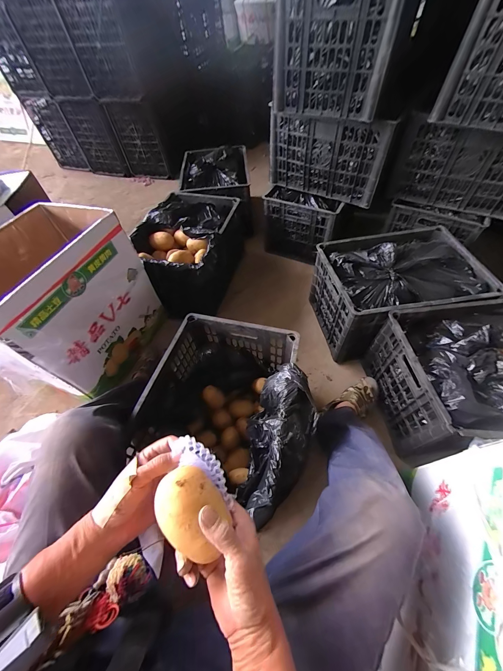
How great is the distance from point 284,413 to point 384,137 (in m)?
0.912

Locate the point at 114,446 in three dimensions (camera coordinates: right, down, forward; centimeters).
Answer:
(-26.1, 21.1, 49.6)

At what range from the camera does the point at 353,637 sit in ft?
1.014

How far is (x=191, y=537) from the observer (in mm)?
287

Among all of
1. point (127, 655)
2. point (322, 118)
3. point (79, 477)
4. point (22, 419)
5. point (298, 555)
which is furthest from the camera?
point (22, 419)

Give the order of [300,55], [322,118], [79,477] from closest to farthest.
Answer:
[79,477], [300,55], [322,118]

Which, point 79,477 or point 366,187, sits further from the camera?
point 366,187

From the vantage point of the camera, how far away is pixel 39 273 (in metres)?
0.633

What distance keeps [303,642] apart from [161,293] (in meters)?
1.000

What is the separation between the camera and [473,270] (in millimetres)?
812

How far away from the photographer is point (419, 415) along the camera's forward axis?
0.674 m

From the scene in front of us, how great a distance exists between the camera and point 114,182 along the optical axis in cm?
188.0

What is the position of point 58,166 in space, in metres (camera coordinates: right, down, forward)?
(-1.560, -1.367, 2.094)

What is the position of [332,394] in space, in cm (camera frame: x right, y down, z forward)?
(28.1, 20.3, 89.7)

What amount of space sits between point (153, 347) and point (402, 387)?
2.946 feet

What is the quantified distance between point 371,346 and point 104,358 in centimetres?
89.4

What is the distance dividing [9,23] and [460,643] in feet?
9.784

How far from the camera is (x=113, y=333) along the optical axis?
882 millimetres

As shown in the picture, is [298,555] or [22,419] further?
[22,419]

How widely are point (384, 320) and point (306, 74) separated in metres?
0.765

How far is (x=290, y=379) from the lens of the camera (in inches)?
25.13

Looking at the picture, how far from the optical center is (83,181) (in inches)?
79.07

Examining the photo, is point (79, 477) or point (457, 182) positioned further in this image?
point (457, 182)
